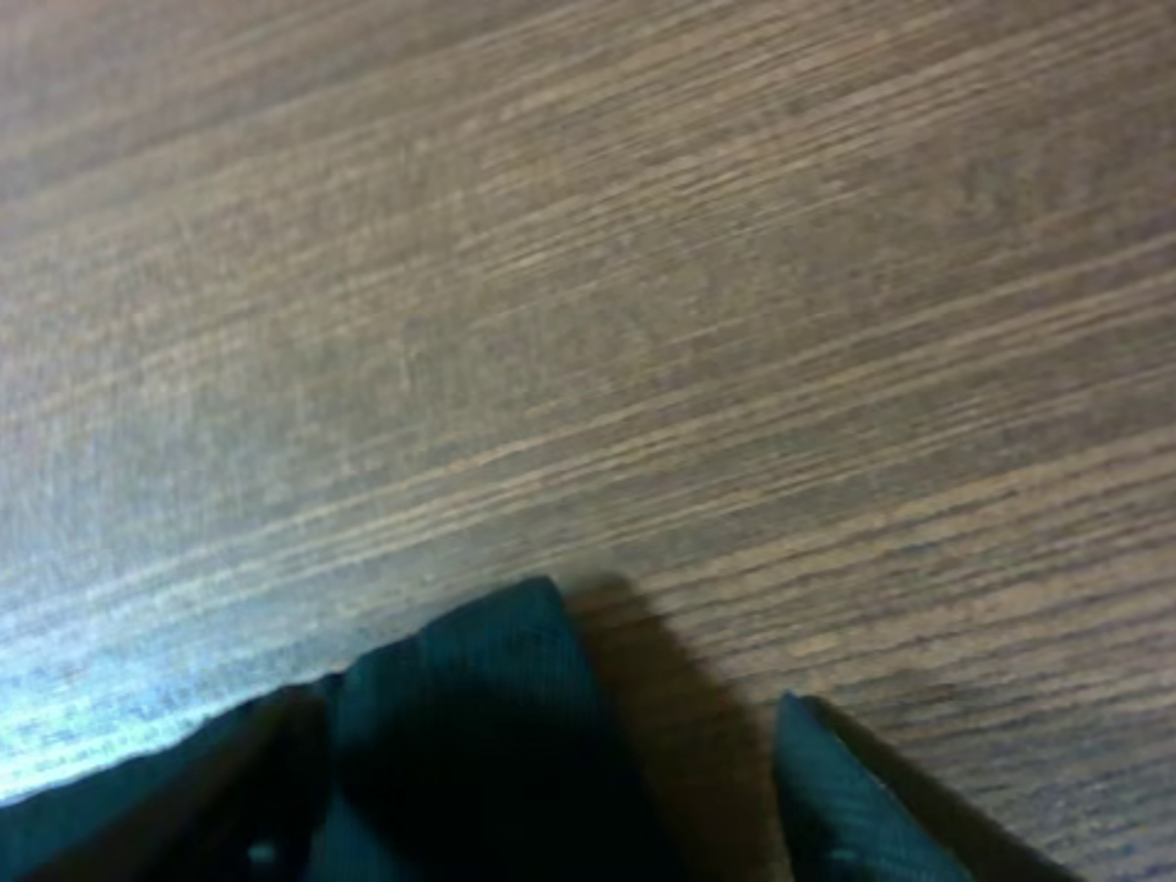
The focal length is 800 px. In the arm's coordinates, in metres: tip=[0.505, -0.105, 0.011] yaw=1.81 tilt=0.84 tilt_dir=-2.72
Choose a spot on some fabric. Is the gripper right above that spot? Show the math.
Fabric: at (449, 772)
Going straight down, the gripper lands at: (576, 735)
Gap right in the image ≈ -0.019 m
Gap up in the image ≈ -0.005 m
Image right, in the arm's axes = (cos(yaw), sin(yaw)) = (cos(1.81), sin(1.81)) = (-0.237, 0.972)
Image up, in the arm's axes = (-sin(yaw), cos(yaw)) = (-0.972, -0.237)
Move = gap right × image right + gap up × image up = -0.019 × (-0.237, 0.972) + (-0.005) × (-0.972, -0.237) = (0.009, -0.017) m
Target = tip + move = (0.505, -0.105) + (0.009, -0.017) = (0.514, -0.122) m
Length of the move = √(0.009² + (-0.017)²) = 0.019 m
Lined up (within 0.02 m)? 0.019 < 0.02, so yes
